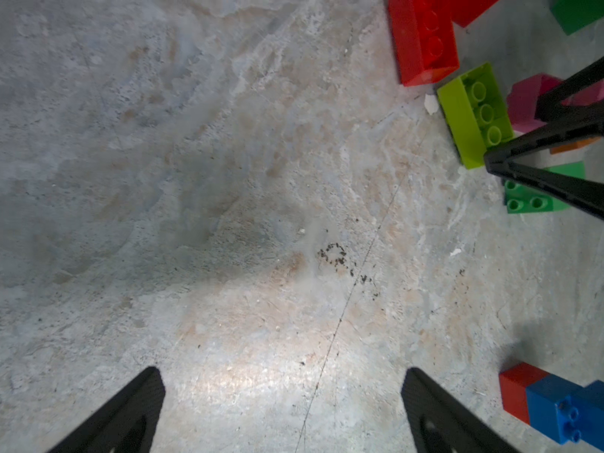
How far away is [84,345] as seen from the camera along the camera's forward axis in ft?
0.420

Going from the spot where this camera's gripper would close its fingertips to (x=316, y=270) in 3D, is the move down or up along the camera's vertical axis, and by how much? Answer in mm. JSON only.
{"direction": "up", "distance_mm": 24}

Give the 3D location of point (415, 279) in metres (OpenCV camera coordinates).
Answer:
(0.086, 0.038, 0.202)

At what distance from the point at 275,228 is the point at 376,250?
0.078 metres

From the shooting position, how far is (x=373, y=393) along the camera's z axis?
0.188m

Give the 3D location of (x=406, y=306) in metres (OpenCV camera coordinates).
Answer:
(0.078, 0.057, 0.199)

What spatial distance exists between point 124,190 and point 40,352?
9.0cm

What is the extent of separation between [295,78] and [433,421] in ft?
0.589

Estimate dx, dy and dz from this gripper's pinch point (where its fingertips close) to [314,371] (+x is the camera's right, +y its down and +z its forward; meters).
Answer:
(0.015, 0.041, 0.079)

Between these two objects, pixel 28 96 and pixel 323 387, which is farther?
pixel 323 387

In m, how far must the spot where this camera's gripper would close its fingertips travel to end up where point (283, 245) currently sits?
0.083

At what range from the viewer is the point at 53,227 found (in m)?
0.124

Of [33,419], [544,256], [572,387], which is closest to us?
[33,419]

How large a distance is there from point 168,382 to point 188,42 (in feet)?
0.621

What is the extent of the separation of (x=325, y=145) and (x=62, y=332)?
18.5 cm

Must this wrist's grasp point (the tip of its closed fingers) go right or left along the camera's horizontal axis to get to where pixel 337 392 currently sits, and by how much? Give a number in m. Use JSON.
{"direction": "right", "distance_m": 0.032}

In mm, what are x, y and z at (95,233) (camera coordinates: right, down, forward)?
(-114, 4, 131)

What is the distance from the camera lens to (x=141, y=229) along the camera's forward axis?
0.138 meters

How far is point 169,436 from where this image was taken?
5.64 inches

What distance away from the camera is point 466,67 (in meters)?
0.225

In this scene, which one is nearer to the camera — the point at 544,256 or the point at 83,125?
the point at 83,125

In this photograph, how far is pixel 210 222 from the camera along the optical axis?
15.1cm

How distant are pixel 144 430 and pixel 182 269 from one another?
8.0 centimetres

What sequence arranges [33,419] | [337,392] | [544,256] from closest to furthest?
[33,419]
[337,392]
[544,256]

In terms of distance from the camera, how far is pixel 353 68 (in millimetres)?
186

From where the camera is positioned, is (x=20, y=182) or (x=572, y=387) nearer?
(x=20, y=182)

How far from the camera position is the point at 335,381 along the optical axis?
178 mm
